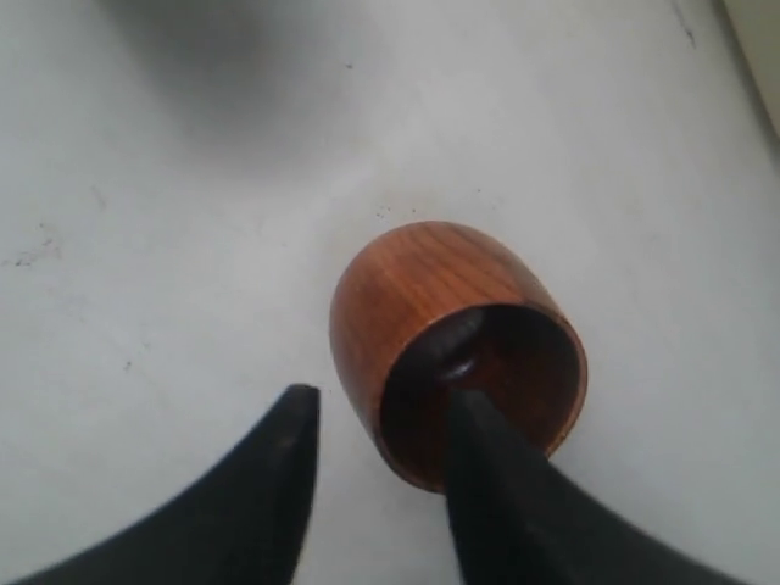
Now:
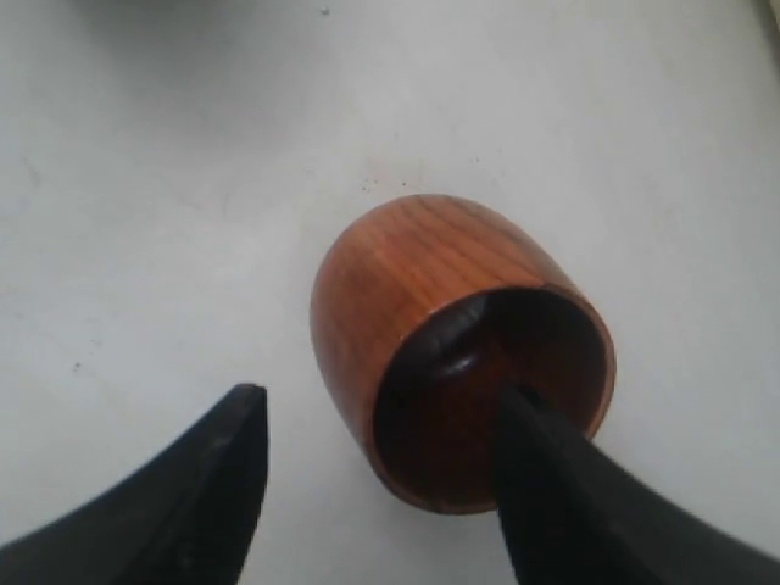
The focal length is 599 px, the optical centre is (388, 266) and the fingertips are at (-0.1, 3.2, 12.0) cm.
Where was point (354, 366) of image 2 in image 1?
[365, 366]
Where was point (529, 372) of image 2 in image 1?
[517, 376]
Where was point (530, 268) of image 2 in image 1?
[514, 288]
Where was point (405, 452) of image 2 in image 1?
[407, 439]
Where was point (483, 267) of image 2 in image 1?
[474, 286]
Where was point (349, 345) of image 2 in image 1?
[361, 349]
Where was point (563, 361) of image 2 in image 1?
[546, 367]
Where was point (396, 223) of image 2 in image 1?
[404, 246]
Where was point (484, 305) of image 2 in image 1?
[481, 317]
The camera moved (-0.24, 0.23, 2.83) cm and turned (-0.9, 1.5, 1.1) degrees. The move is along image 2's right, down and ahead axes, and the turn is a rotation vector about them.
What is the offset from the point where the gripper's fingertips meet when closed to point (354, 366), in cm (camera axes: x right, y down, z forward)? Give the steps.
Match in image 1: (365, 366)
Lens distortion: small
Without the rotation = (365, 366) rotated by (0.9, -1.5, -1.1) degrees = (351, 357)
Disparity in y = 357 − 366 = -9 px, too small to triangulate
Estimated depth ≈ 14.7 cm
Right of the camera = (x − centre x) × depth ÷ focal length = (354 − 388) × 14.7 ÷ 599 = -0.8 cm
Down from the camera = (y − centre y) × depth ÷ focal length = (366 − 266) × 14.7 ÷ 599 = 2.5 cm
From the fingertips = (right, down, depth) − fingertips = (-0.8, 2.5, 14.7) − (-0.1, 3.2, 12.0) = (-0.7, -0.7, 2.7) cm
Between the fingers? no
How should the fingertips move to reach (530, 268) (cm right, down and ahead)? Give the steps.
Match in image 1: (514, 288)
Lens distortion: small
Without the rotation = (514, 288) rotated by (0.9, -1.5, -1.1) degrees = (498, 276)
Disparity in x = 498 − 530 = -32 px
Pixels from centre = 498 − 388 = 110 px
Depth = (focal length × move right − pixels from centre × move ahead) ÷ disparity = (599 × (-0.24) − 110 × 2.83) ÷ (-32) = (-143.76 − 311.3) ÷ (-32) = -455.06 ÷ (-32) = 14.2 cm
Right of the camera = (x − centre x) × depth ÷ focal length = (530 − 388) × 14.2 ÷ 599 = 3.4 cm
Down from the camera = (y − centre y) × depth ÷ focal length = (268 − 266) × 14.2 ÷ 599 = 0.0 cm
From the fingertips = (right, down, depth) − fingertips = (3.4, 0.0, 14.2) − (-0.1, 3.2, 12.0) = (3.5, -3.2, 2.2) cm
Between the fingers? no
